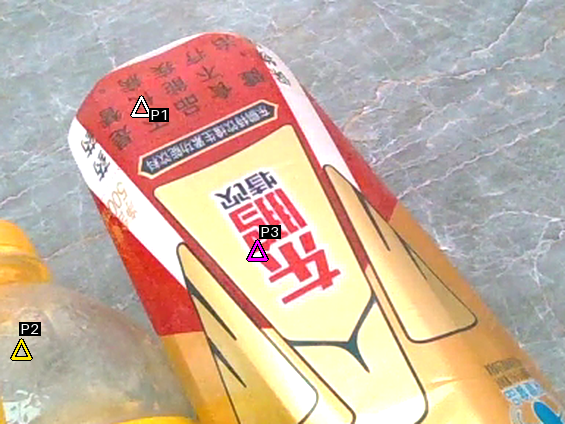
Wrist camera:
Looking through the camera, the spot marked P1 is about 146 mm away.
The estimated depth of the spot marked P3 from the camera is 116 mm.
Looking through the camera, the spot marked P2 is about 122 mm away.
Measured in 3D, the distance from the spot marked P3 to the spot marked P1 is 56 mm.
